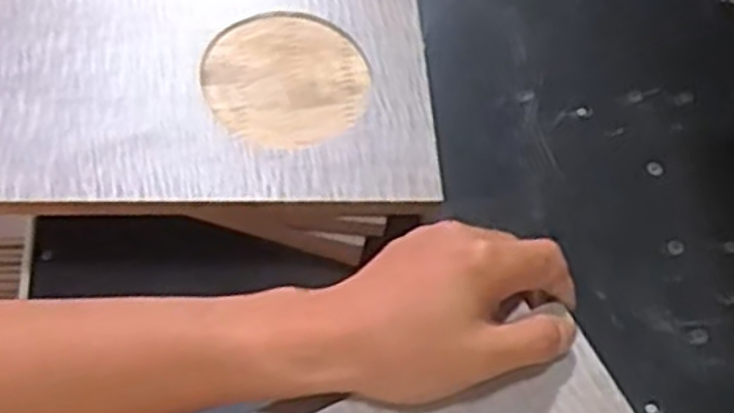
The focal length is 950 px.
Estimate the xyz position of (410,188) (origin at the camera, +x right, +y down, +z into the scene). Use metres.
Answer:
(0.029, -0.012, 0.633)

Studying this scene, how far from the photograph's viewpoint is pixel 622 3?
2.773 feet

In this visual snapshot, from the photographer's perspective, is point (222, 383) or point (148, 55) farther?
point (148, 55)

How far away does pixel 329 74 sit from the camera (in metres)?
0.677

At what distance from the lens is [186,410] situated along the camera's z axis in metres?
0.465

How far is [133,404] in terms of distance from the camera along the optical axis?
45.7cm

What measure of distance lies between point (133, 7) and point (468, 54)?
270mm

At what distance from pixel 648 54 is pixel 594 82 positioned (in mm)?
63

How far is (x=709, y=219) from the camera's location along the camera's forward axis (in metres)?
0.739

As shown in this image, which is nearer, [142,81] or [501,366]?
[501,366]

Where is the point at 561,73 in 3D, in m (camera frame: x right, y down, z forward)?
(0.163, -0.111, 0.794)

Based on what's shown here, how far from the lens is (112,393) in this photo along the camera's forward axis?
1.479 ft

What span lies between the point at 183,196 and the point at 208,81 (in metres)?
0.095

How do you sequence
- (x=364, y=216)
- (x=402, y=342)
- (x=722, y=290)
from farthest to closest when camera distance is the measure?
(x=722, y=290)
(x=364, y=216)
(x=402, y=342)

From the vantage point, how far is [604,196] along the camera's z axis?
2.417 feet

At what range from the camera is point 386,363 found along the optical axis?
445mm

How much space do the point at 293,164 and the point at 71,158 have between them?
5.58 inches

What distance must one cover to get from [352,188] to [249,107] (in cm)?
9.3

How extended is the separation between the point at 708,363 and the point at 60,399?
0.446 m

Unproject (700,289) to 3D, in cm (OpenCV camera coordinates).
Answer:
(24.8, 6.1, 70.5)

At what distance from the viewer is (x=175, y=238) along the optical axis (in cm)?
67.0

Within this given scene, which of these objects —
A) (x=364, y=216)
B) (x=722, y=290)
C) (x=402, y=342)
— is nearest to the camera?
(x=402, y=342)

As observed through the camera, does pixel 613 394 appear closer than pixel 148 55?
Yes
